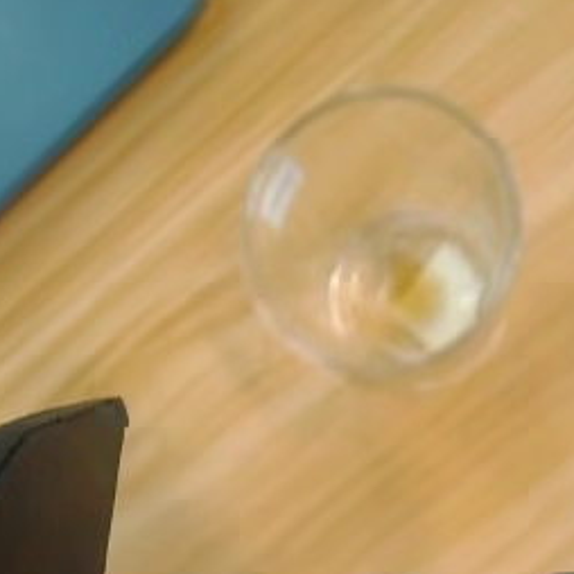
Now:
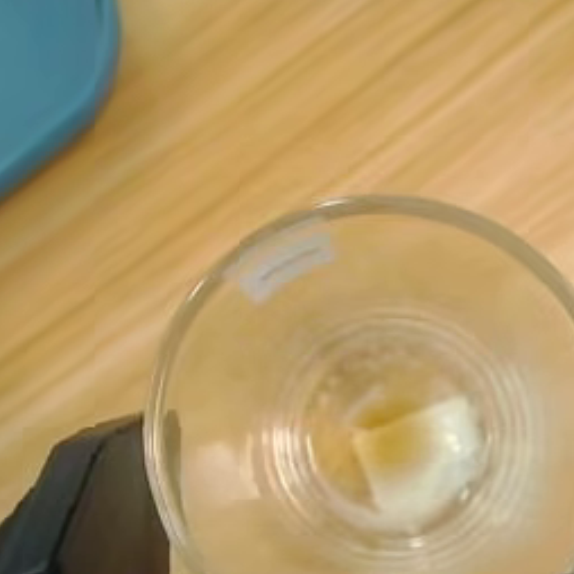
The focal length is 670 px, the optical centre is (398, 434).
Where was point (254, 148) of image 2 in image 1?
[302, 33]
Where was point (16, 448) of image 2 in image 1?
[145, 259]
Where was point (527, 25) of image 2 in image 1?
out of view
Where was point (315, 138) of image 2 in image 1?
[344, 22]
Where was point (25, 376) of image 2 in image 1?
[150, 208]
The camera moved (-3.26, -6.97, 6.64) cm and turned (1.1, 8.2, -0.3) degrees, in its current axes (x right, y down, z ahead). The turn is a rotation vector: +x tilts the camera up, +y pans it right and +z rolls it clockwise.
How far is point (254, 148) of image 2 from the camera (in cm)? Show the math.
Same point in image 1: (302, 33)
Lens distortion: small
With the camera's turn undone = (302, 33) rotated by (-1.1, -8.2, 0.3) degrees = (205, 37)
Parallax in y = 37 - 148 = -111 px
Pixels from centre = 37 - 434 = -397 px
Depth = (focal length × move down - pixels from centre × move ahead) / parallax = (670 × (-6.97) - (-397) × 6.64) / (-111) = (-4669.9 - (-2636.08)) / (-111) = -2033.82 / (-111) = 18.3 cm
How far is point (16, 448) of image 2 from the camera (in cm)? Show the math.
Same point in image 1: (145, 259)
Lens distortion: small
With the camera's turn undone = (145, 259) rotated by (-1.1, -8.2, 0.3) degrees = (31, 260)
Parallax in y = 260 - 448 = -188 px
Pixels from centre = 260 - 434 = -174 px
Depth = (focal length × move down - pixels from centre × move ahead) / parallax = (670 × (-6.97) - (-174) × 6.64) / (-188) = (-4669.9 - (-1155.36)) / (-188) = -3514.54 / (-188) = 18.7 cm
